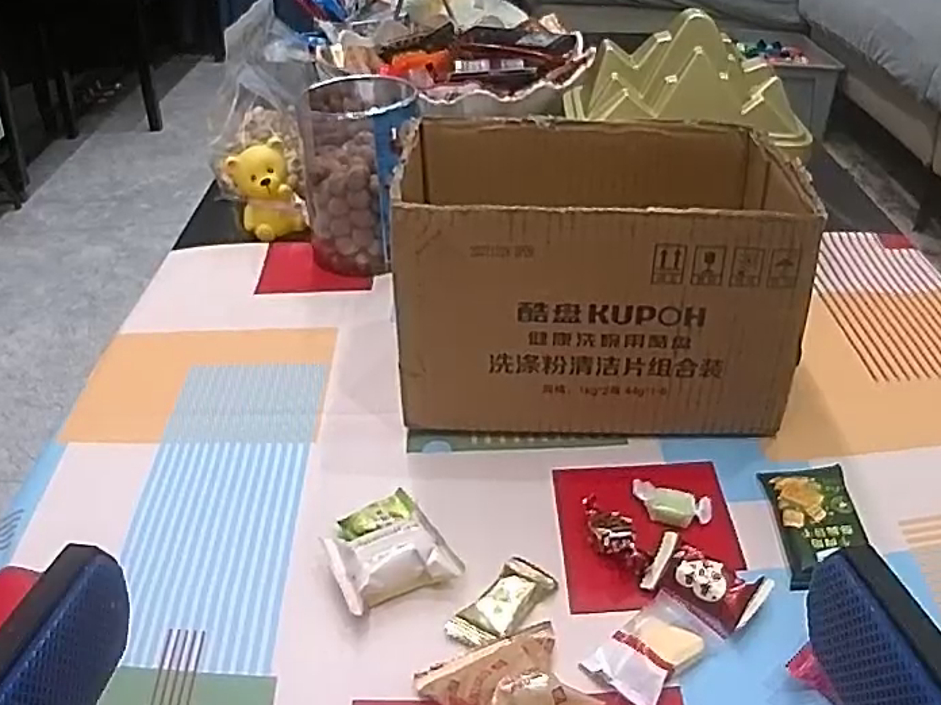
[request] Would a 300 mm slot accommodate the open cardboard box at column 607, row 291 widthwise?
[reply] yes
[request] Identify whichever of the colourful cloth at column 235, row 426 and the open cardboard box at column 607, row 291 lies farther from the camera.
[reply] the colourful cloth
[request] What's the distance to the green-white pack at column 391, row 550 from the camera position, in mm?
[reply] 395 mm
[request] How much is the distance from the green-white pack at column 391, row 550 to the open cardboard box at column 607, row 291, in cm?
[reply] 17.5 cm
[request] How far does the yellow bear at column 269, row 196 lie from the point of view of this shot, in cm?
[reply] 71.6 cm
